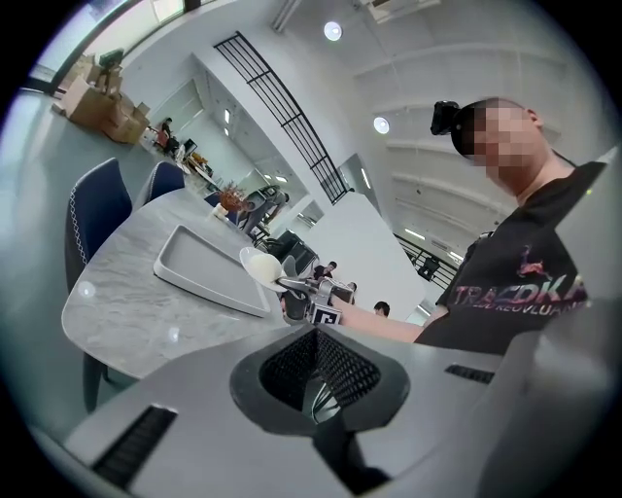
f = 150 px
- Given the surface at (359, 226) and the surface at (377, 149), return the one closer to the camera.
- I'd say the surface at (359, 226).
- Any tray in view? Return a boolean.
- True
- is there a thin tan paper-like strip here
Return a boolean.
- False
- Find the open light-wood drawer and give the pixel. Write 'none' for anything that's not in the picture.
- none
